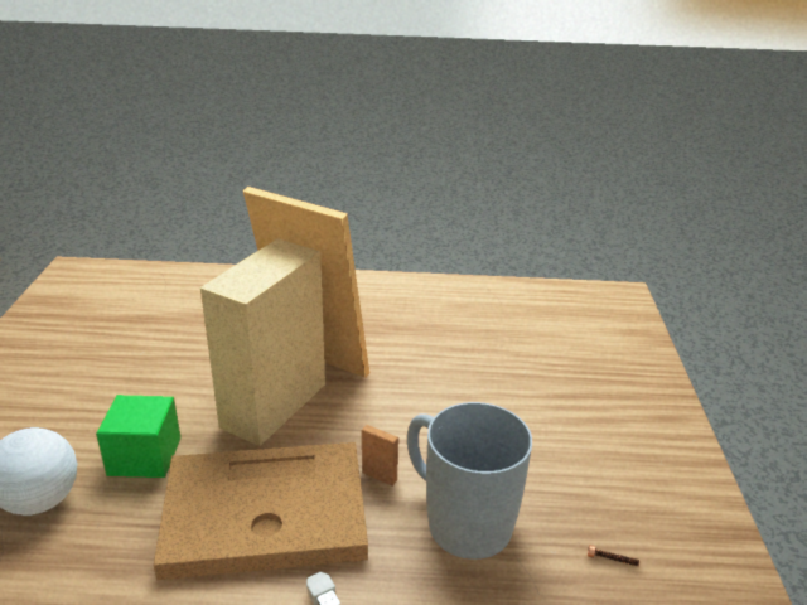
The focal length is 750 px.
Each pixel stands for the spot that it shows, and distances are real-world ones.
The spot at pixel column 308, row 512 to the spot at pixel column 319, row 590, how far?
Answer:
roughly 6.8 centimetres
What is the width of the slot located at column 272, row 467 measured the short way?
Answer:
roughly 2.2 centimetres
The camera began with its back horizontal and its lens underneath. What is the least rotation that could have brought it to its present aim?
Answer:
roughly 58 deg
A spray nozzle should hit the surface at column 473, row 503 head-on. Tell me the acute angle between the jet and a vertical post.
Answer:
roughly 89 deg
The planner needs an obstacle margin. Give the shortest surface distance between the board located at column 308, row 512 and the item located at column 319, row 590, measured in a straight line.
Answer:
roughly 1.3 centimetres
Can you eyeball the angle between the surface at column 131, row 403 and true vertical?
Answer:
roughly 90 deg
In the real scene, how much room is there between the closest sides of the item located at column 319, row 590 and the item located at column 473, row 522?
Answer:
roughly 8.7 centimetres
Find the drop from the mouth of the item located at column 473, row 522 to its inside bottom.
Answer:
roughly 8.7 centimetres
